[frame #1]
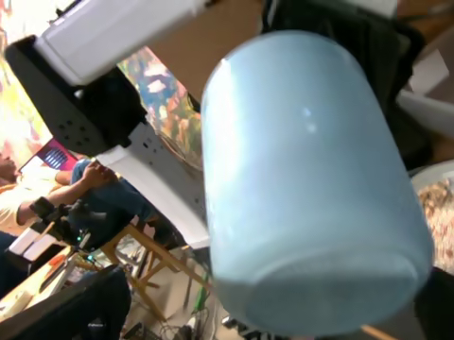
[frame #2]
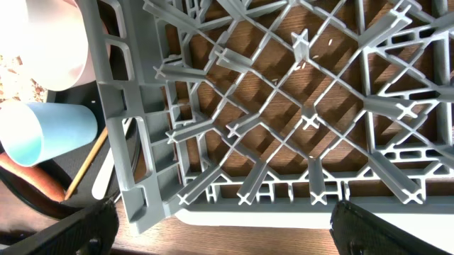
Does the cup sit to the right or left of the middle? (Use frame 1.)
right

